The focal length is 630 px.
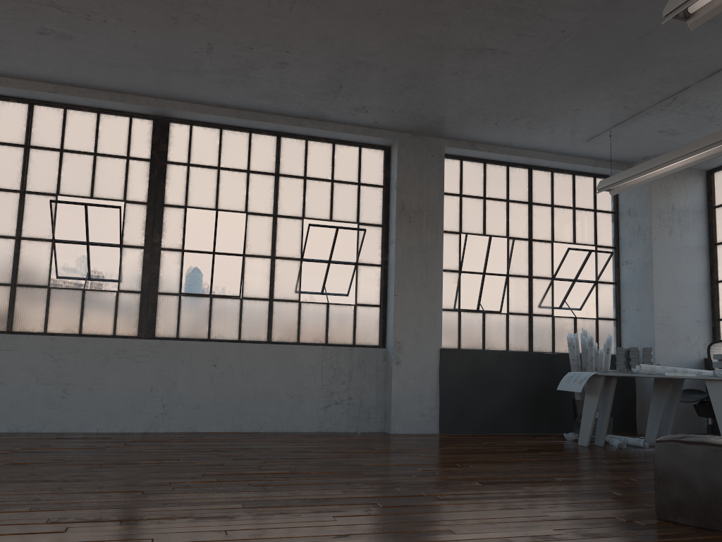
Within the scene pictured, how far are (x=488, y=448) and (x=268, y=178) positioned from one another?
355 cm

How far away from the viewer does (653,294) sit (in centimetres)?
721

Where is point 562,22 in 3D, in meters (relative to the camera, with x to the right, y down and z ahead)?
(1.49, -1.96, 4.63)

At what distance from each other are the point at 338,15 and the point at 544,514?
364 centimetres

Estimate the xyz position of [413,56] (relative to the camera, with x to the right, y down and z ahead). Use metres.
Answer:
(0.44, -1.93, 5.20)

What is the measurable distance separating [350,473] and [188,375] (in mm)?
2663

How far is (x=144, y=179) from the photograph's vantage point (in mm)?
6325

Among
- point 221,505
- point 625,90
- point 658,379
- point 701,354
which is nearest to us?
point 221,505

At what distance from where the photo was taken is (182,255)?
250 inches

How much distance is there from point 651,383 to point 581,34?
418 centimetres

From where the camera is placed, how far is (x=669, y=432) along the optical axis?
615 centimetres

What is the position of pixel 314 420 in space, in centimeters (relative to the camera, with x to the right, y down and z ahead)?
(-49, 137, 647)

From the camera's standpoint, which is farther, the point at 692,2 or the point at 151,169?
the point at 151,169

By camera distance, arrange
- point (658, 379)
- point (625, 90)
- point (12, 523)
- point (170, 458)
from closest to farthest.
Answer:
1. point (12, 523)
2. point (170, 458)
3. point (625, 90)
4. point (658, 379)

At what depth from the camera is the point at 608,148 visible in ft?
23.7

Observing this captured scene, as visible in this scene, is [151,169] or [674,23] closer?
[674,23]

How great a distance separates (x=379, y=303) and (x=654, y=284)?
10.5ft

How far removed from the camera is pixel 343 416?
258 inches

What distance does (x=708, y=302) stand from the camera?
24.3 ft

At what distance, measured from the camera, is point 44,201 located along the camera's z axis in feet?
19.8

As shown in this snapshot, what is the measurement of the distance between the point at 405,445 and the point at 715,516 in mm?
3000

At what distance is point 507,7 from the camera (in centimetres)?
445

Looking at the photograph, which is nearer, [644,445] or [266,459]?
[266,459]
